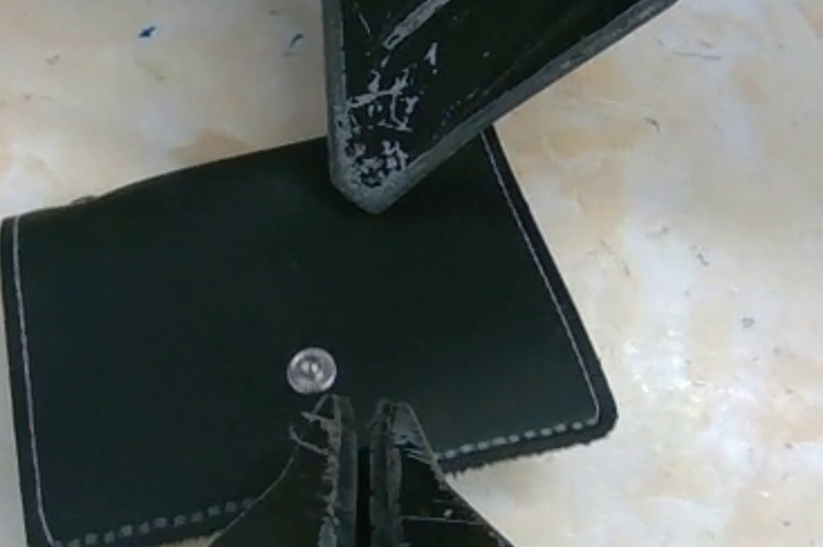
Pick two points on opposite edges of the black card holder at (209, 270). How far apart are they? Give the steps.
Physical span ≈ 10.7 cm
Edges: (11, 397), (551, 264)
Apparent span = √((551 - 11)² + (397 - 264)²) = 556 px
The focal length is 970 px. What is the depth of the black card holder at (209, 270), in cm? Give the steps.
Distance = focal length × physical span / apparent span = 970 × 10.7 / 556 = 18.7 cm
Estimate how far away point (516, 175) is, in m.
0.218
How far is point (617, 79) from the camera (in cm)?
22.7
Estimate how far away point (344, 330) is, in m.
0.187
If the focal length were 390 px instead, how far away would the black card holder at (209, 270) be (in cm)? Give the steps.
Distance = focal length × physical span / apparent span = 390 × 10.7 / 556 = 7.5 cm
